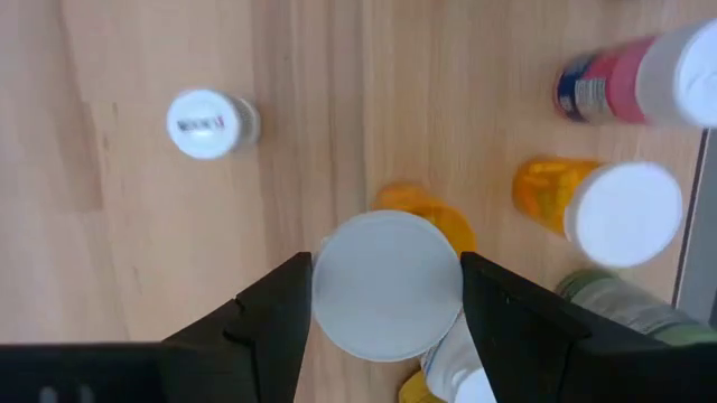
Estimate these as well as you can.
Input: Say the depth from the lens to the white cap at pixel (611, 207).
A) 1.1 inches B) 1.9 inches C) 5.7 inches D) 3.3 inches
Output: C)
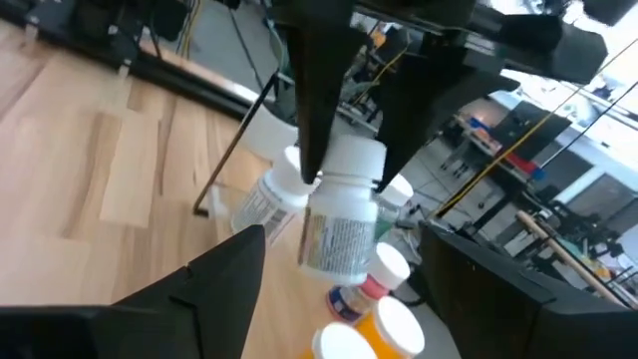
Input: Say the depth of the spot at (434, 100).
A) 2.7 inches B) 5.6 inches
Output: B)
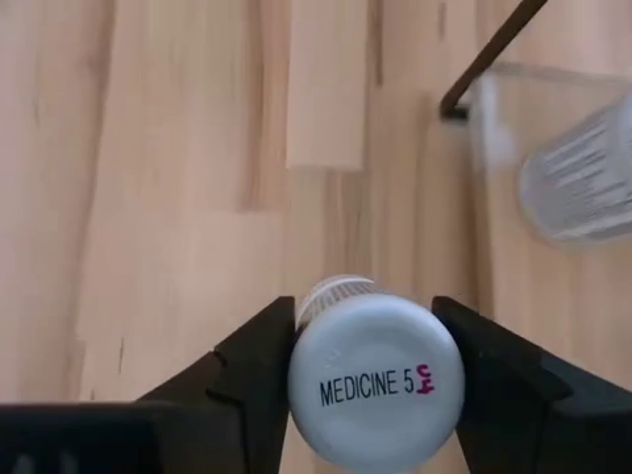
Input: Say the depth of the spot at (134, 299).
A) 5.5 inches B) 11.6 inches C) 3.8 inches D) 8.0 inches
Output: D)
